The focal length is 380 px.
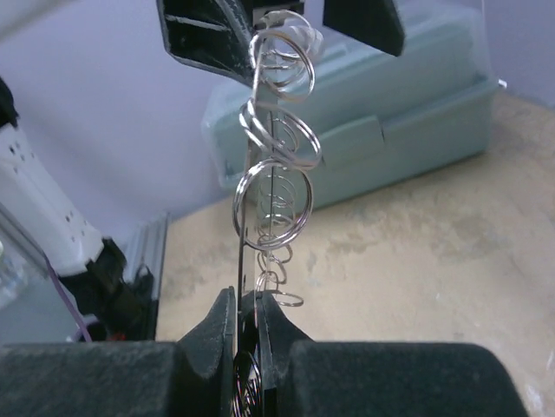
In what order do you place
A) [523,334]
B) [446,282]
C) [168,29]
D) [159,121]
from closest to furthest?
1. [168,29]
2. [523,334]
3. [446,282]
4. [159,121]

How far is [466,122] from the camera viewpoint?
0.561 m

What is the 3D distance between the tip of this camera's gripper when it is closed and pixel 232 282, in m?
0.453

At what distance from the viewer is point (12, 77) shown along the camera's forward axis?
2.116ft

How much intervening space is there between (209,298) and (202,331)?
50.7 centimetres

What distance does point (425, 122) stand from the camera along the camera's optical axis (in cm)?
54.9

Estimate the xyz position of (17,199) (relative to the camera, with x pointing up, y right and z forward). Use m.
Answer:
(0.011, -0.309, 0.425)

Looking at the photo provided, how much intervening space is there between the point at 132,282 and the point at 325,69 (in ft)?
1.574

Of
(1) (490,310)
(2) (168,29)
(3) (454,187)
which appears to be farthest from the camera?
(3) (454,187)

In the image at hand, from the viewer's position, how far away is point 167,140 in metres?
0.756

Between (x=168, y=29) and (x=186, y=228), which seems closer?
(x=168, y=29)

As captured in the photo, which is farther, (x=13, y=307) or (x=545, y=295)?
(x=13, y=307)

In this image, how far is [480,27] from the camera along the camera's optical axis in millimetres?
506

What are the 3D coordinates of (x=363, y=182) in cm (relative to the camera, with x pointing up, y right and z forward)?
(4.2, 13.5, 60.9)

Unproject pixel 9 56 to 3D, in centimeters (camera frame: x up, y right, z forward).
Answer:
(26.6, -47.3, 62.9)

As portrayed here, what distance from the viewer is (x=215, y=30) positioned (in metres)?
0.202

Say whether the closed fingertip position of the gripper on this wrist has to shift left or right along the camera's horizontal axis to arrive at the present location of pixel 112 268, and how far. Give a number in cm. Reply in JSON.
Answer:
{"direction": "left", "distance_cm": 22.9}

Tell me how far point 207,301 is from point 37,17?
0.417 meters

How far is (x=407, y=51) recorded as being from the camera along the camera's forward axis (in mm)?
510

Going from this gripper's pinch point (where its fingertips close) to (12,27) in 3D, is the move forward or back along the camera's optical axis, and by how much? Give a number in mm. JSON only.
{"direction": "forward", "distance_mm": 170}

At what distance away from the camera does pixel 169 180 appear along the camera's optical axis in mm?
802

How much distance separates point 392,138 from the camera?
0.558m

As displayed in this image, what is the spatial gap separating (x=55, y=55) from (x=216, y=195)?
404 mm

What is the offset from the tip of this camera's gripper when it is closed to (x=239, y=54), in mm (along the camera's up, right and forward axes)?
(107, -8, 45)

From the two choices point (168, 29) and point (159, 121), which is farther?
point (159, 121)

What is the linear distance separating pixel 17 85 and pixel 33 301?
43.6 centimetres

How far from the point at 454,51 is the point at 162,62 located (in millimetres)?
480
